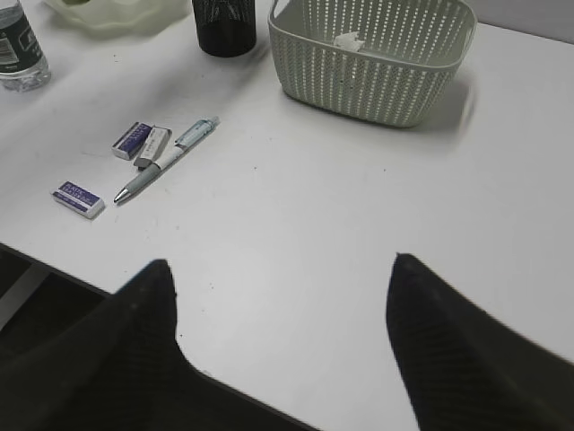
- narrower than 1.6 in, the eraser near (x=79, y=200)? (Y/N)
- Y.
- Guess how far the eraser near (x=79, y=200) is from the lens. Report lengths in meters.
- Approximately 0.405 m.
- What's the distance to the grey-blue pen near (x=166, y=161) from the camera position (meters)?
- Approximately 0.442 m.
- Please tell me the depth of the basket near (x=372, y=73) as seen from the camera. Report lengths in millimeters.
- Approximately 429 mm.
